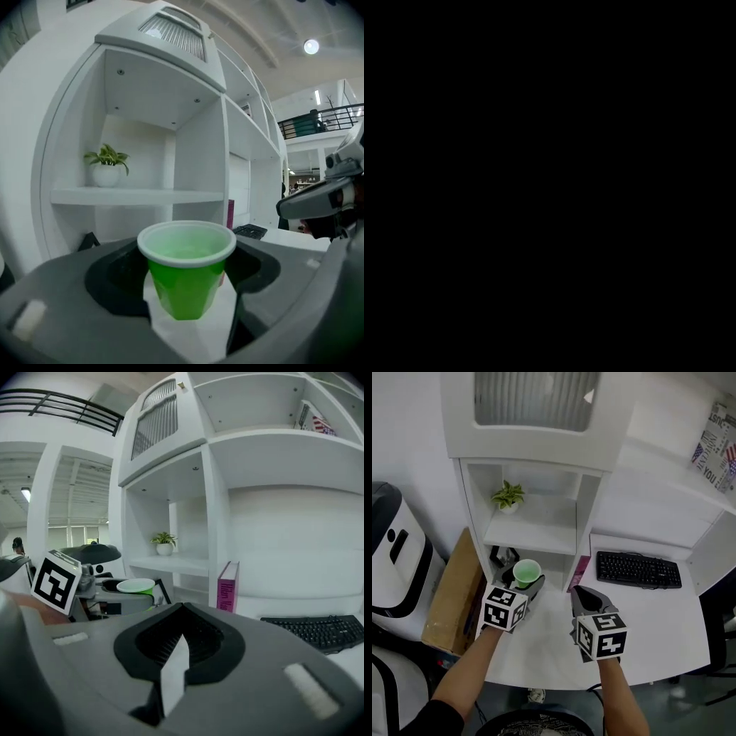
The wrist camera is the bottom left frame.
- closer: the cup at pixel (135, 585) or the surface at (143, 531): The cup at pixel (135, 585).
- measured depth of the surface at (174, 607): 3.8 inches.
- the surface at (110, 517) camera depth: 45.1 inches.
